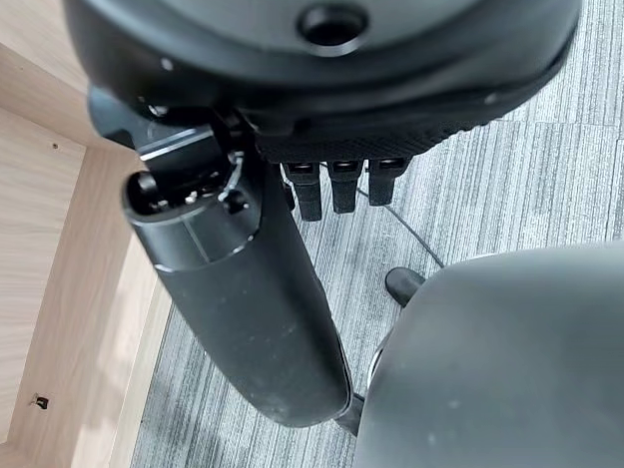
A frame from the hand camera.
How far is the point at (258, 155) from me, looking through this camera? Answer in a sentence.
Answer: The depth of the point at (258, 155) is 2.7 inches.
How far is the point at (70, 327) from me, looking through this camera? Answer in a sentence.
Answer: The depth of the point at (70, 327) is 21.5 inches.
How far is the point at (209, 413) from me, looking through this camera? Answer in a sentence.
Answer: The depth of the point at (209, 413) is 21.5 inches.
How far is the point at (394, 263) from me, looking through this camera? Answer in a sentence.
Answer: The depth of the point at (394, 263) is 21.3 inches.
How far is the point at (187, 191) from me, looking through this camera? Answer in a sentence.
Answer: The depth of the point at (187, 191) is 2.6 inches.
How far is the point at (328, 271) from me, looking through this camera? Answer in a sentence.
Answer: The depth of the point at (328, 271) is 22.3 inches.
